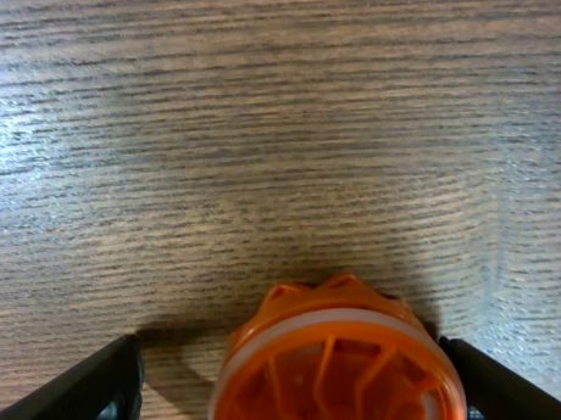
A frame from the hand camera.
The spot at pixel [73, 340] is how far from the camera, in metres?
The spot at pixel [73, 340] sits about 0.100 m away.
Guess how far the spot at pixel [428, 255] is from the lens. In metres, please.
The camera is 0.094 m from the spot at pixel [428, 255].
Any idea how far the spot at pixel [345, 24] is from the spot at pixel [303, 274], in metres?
Best guess: 0.057 m.
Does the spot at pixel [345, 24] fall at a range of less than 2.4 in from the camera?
No.
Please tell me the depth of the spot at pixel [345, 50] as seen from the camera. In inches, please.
Around 3.3 in.
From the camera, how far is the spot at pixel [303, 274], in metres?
Maybe 0.095 m.
